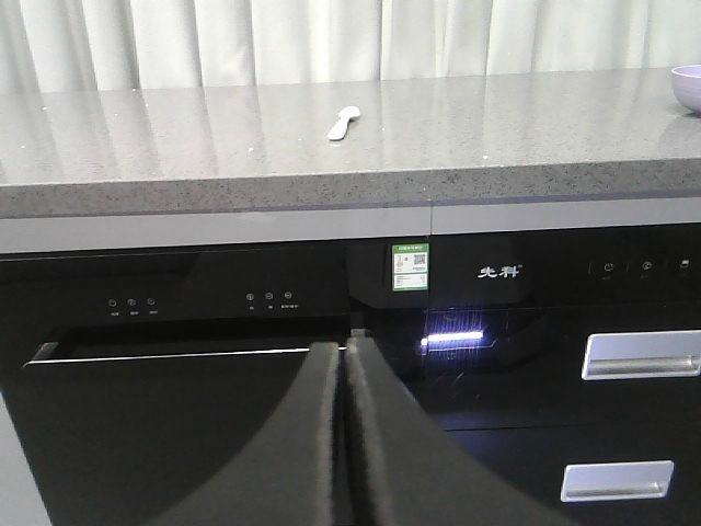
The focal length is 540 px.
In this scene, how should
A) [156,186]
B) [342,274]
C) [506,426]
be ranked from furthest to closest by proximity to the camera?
1. [506,426]
2. [342,274]
3. [156,186]

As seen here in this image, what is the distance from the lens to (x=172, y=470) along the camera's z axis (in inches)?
31.64

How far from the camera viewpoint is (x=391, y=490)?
0.066 metres

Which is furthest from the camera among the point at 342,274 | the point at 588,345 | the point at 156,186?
the point at 588,345

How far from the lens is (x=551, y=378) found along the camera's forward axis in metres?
0.742

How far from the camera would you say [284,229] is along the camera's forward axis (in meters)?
0.649

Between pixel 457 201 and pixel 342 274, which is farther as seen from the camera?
pixel 342 274

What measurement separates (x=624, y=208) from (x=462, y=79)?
573 mm

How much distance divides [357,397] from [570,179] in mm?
579

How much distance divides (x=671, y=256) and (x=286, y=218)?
46.8 cm

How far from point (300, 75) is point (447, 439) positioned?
1174 mm

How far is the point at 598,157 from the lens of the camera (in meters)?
0.613

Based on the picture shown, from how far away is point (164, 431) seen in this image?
770 mm

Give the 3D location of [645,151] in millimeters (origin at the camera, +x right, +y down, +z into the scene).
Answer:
(350, -100, 621)

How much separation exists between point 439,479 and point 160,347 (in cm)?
69.8

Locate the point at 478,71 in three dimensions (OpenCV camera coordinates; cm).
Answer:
(30.4, -36.1, 117.2)

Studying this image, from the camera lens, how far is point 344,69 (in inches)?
46.14

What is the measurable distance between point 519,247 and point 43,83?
42.54 inches

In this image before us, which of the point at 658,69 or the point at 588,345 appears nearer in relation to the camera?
the point at 588,345

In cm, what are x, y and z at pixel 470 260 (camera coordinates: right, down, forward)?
(16.5, 2.4, 66.8)

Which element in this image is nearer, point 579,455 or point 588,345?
point 588,345

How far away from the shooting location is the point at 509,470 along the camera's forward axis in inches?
32.23

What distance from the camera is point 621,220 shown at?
2.111 feet
